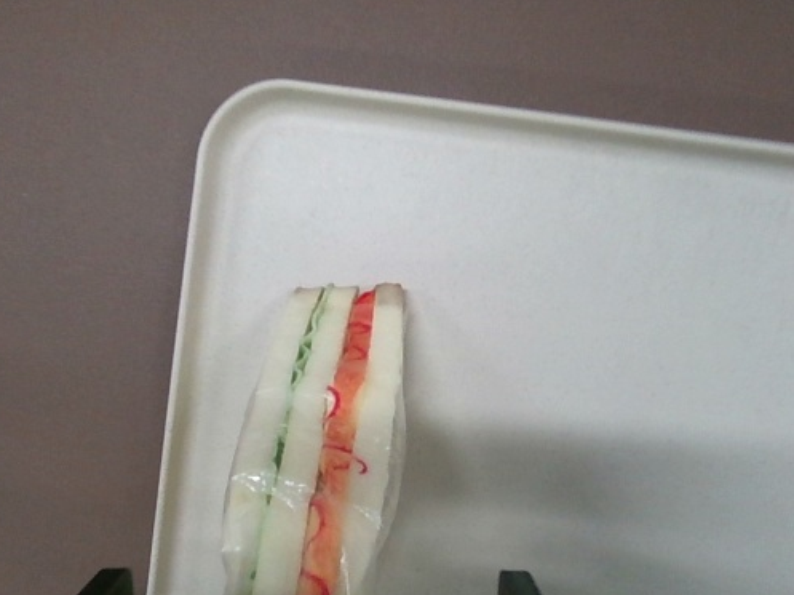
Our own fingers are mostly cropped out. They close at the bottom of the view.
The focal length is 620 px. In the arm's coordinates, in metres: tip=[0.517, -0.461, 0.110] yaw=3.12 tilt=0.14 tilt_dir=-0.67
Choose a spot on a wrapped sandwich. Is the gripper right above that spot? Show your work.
Wrapped sandwich: at (313, 469)
Spot straight below the gripper: (332, 554)
Offset right in the image ≈ -0.009 m
Offset up in the image ≈ 0.021 m
Image right, in the arm's axes = (cos(yaw), sin(yaw)) = (cos(3.12), sin(3.12)) = (-1.000, 0.022)
Image up, in the arm's axes = (-sin(yaw), cos(yaw)) = (-0.022, -1.000)
Move = offset right * image right + offset up * image up = -0.009 * (-1.000, 0.022) + 0.021 * (-0.022, -1.000) = (0.009, -0.021) m
Target = tip + move = (0.517, -0.461) + (0.009, -0.021) = (0.526, -0.482) m
Distance to move = sqrt(0.009^2 + (-0.021)^2) = 0.023 m
Lined up (within 0.02 m)? 0.023 >= 0.02, so no
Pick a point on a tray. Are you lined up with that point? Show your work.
Tray: at (619, 339)
Spot straight below the gripper: (332, 554)
Offset right in the image ≈ 0.104 m
Offset up in the image ≈ 0.060 m
Image right, in the arm's axes = (cos(yaw), sin(yaw)) = (cos(3.12), sin(3.12)) = (-1.000, 0.022)
Image up, in the arm's axes = (-sin(yaw), cos(yaw)) = (-0.022, -1.000)
Move = offset right * image right + offset up * image up = 0.104 * (-1.000, 0.022) + 0.060 * (-0.022, -1.000) = (-0.105, -0.058) m
Target = tip + move = (0.517, -0.461) + (-0.105, -0.058) = (0.412, -0.519) m
Distance to move = sqrt((-0.105)^2 + (-0.058)^2) = 0.120 m
Lined up (within 0.02 m)? 0.120 >= 0.02, so no
